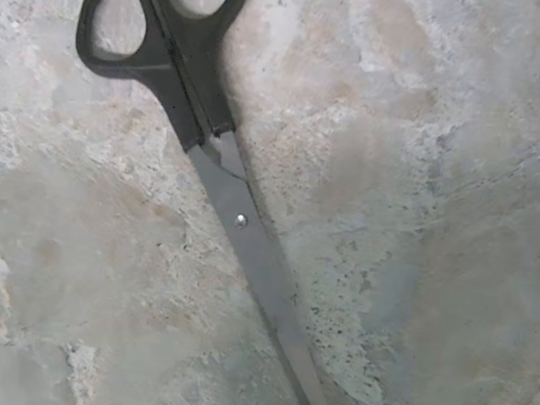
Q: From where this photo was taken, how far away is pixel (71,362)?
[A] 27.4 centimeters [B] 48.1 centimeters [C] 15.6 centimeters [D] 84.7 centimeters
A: C
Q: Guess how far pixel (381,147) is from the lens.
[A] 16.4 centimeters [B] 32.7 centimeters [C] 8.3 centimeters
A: A
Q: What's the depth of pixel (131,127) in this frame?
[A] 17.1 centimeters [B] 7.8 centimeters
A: A
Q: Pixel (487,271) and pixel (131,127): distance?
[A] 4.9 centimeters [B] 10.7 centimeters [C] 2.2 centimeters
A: B
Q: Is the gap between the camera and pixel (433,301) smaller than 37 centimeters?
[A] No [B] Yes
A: B
